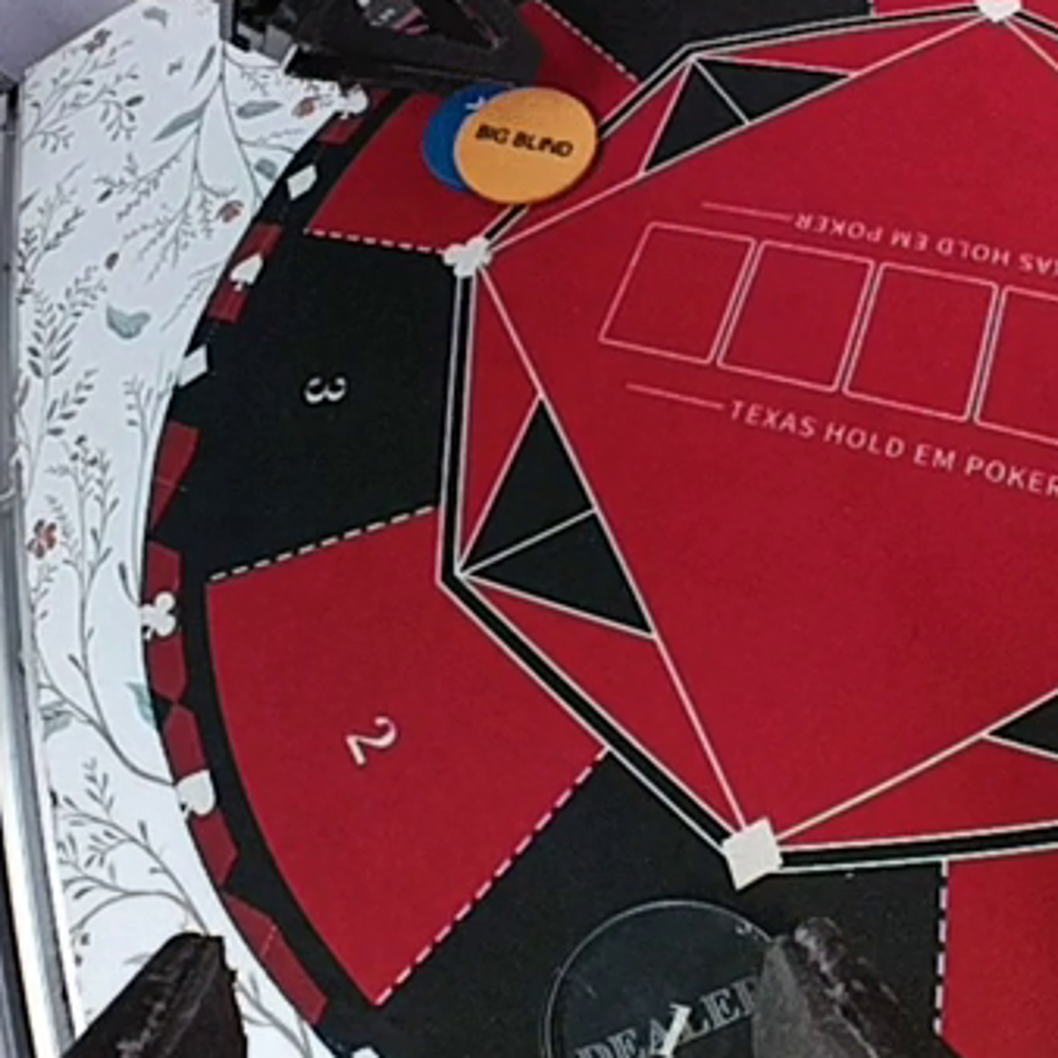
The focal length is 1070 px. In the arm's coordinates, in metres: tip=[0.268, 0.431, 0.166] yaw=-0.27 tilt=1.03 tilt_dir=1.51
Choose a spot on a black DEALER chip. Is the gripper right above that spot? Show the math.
Black DEALER chip: at (662, 1028)
Going straight down, the gripper lands at: (711, 996)
Offset right in the picture: about -0.011 m
Offset up in the picture: about -0.007 m
Picture right, in the arm's axes = (cos(yaw), sin(yaw)) = (cos(-0.27), sin(-0.27)) = (0.964, -0.267)
Picture up, in the arm's axes = (-sin(yaw), cos(yaw)) = (0.267, 0.964)
Move = offset right * picture right + offset up * picture up = -0.011 * (0.964, -0.267) + (-0.007) * (0.267, 0.964) = (-0.012, -0.004) m
New position = tip + move = (0.268, 0.431) + (-0.012, -0.004) = (0.256, 0.427) m
Distance to move = sqrt((-0.012)^2 + (-0.004)^2) = 0.013 m
Lined up (within 0.02 m)? 0.013 < 0.02, so yes
